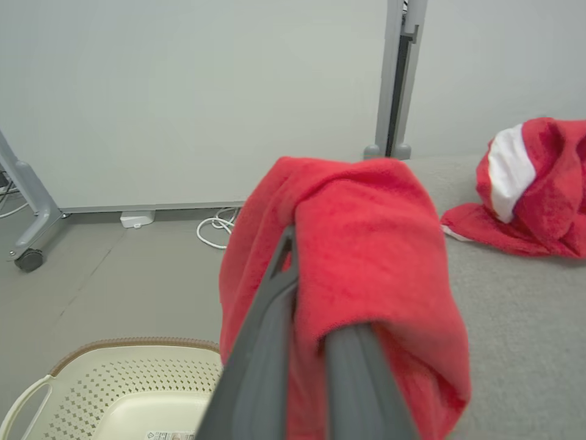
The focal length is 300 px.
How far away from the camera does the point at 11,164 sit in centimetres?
82.6

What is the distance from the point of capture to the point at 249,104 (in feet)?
2.283

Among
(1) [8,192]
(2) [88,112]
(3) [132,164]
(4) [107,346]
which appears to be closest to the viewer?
(4) [107,346]

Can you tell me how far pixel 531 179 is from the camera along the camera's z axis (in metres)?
0.231

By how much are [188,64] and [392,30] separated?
43.3 centimetres

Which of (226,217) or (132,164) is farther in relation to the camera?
(226,217)

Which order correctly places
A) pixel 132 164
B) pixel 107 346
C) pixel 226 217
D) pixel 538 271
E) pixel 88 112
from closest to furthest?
pixel 538 271 → pixel 107 346 → pixel 88 112 → pixel 132 164 → pixel 226 217

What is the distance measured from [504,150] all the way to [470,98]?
1.631ft

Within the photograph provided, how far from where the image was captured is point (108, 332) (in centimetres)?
66.7

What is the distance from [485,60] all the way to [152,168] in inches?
33.08

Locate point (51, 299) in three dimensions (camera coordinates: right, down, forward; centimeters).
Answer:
(-59.9, 19.6, 75.4)

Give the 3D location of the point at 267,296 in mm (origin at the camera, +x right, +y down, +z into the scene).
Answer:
(-6, 19, 75)

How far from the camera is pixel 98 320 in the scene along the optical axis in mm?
693

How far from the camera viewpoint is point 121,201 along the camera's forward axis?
2.956ft

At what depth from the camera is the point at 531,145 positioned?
0.777 ft

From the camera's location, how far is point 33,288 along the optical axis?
78.5cm

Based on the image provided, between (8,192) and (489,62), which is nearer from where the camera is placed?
(489,62)

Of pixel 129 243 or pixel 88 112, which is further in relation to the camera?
pixel 129 243

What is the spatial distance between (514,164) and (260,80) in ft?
1.833

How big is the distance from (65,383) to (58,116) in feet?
2.028

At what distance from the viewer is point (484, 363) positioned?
0.206m

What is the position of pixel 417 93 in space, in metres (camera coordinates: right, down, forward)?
(0.280, -0.284, 0.652)

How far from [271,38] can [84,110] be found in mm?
482
